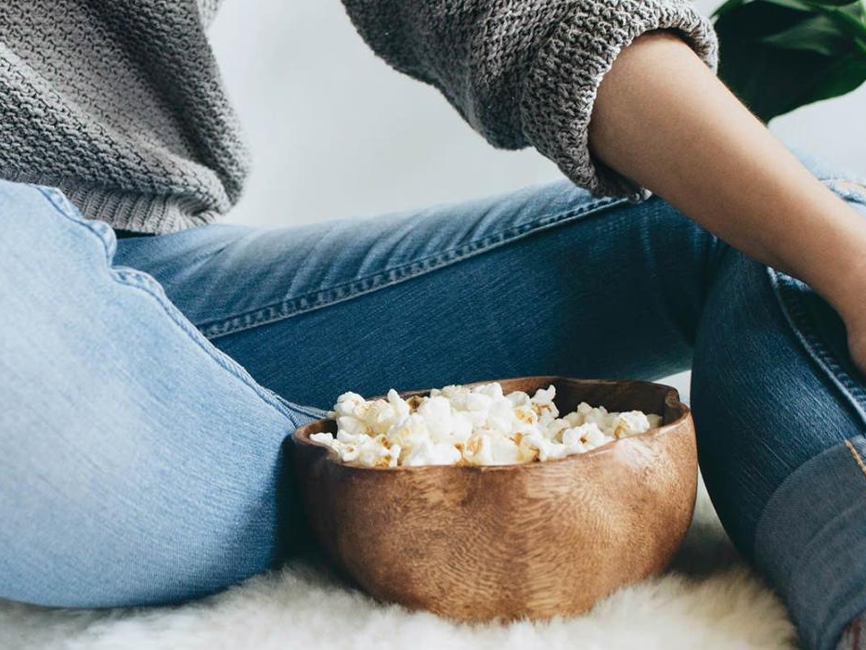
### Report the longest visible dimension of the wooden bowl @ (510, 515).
16.2 centimeters.

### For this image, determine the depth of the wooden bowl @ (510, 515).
60.4 centimeters.

